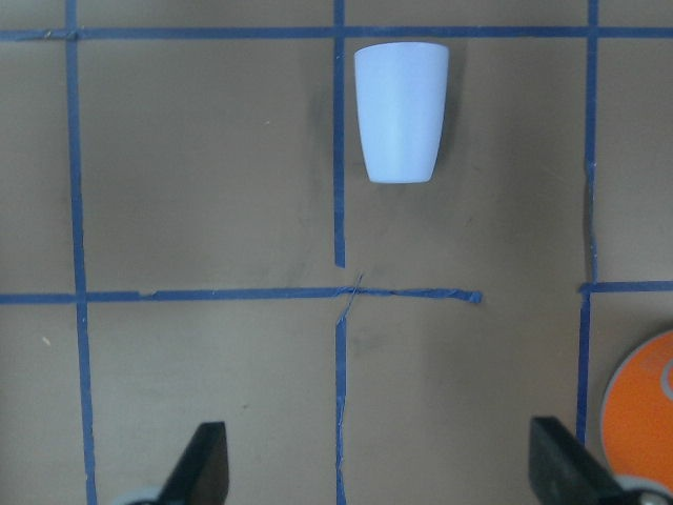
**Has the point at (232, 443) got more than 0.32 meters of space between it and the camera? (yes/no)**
Yes

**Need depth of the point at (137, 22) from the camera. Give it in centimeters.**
43.8 centimeters

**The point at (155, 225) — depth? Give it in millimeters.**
454 millimeters

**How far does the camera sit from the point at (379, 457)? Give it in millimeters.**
478 millimeters

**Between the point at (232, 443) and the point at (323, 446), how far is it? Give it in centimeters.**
8.8 centimeters

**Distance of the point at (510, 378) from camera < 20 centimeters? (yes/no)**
No

